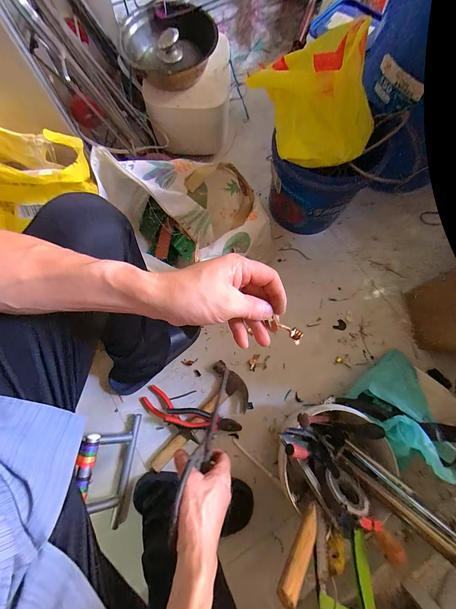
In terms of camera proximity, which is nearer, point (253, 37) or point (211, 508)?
point (211, 508)

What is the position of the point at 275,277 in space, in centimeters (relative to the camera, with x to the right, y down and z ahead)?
(4.9, -2.7, 26.9)

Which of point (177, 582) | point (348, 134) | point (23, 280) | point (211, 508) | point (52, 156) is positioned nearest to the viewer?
point (23, 280)

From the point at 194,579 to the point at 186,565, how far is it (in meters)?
0.015

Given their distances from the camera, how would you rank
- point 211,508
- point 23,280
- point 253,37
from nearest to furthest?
point 23,280
point 211,508
point 253,37

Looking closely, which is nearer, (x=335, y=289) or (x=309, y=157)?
(x=309, y=157)

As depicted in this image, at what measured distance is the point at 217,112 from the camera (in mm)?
757

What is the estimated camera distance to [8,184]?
1.246 ft

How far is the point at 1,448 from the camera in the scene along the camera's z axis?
296 mm

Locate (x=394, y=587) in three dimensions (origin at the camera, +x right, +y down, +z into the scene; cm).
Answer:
(35.4, 59.9, 56.0)

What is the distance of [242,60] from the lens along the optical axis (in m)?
1.008

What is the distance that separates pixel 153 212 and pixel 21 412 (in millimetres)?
516

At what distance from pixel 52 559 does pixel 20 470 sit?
0.333 ft

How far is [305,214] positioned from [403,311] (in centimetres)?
40.6

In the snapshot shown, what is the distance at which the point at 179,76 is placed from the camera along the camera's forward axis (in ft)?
2.209

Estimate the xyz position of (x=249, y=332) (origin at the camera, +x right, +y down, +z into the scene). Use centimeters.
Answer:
(6.0, 7.8, 73.8)

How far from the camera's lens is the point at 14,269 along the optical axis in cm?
25.1

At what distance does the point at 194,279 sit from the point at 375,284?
0.711 m

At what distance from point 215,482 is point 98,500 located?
446 millimetres

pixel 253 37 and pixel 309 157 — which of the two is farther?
pixel 253 37

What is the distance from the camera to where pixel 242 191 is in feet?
2.276

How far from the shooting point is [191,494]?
0.333 meters

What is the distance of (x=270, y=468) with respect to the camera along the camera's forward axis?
65.4cm
